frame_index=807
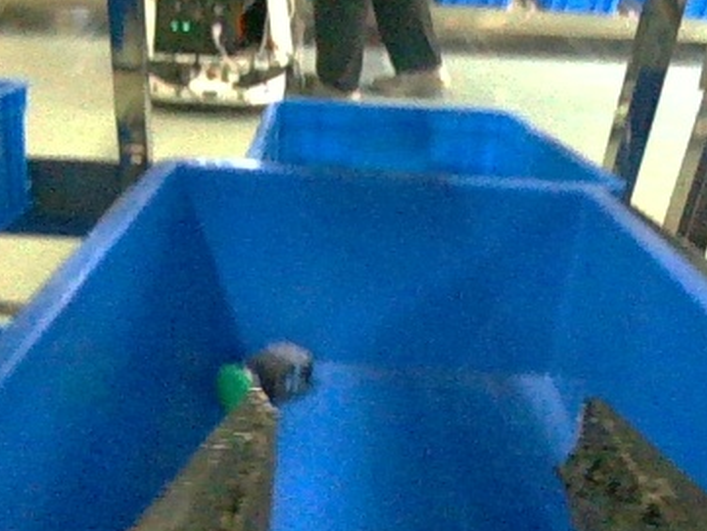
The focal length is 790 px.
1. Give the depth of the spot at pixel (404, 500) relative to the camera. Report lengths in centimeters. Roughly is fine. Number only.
52
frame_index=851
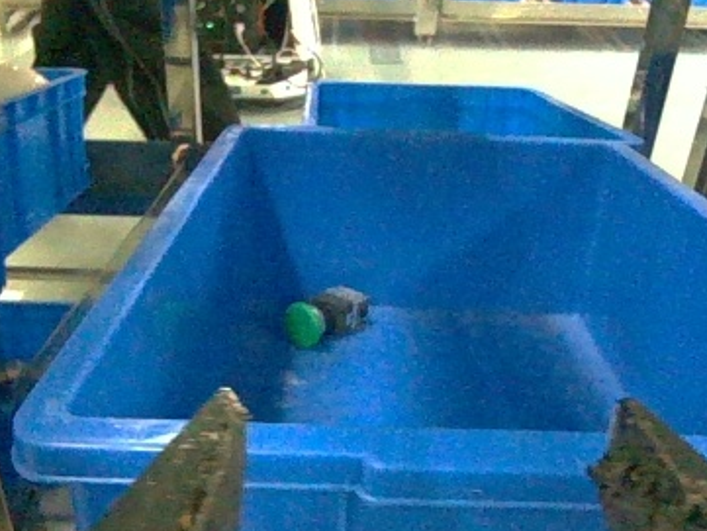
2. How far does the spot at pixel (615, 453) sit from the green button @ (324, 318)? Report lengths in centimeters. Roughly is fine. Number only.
57
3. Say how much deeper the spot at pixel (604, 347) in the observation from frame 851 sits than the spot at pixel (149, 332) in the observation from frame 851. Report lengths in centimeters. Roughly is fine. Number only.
31
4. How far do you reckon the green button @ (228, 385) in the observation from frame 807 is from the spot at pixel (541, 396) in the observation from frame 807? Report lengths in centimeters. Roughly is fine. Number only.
26
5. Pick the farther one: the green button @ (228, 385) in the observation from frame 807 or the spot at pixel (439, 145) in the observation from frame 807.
spot at pixel (439, 145) in the observation from frame 807
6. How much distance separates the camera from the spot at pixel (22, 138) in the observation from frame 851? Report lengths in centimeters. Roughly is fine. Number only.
87
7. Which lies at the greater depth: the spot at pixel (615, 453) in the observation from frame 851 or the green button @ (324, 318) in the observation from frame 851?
green button @ (324, 318) in the observation from frame 851
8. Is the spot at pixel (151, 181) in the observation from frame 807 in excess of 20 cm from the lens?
yes
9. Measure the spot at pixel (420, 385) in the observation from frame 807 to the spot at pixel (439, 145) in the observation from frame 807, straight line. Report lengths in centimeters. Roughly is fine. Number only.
49
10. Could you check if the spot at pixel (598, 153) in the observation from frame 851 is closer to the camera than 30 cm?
no
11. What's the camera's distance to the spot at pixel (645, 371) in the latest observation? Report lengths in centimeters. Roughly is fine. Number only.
59
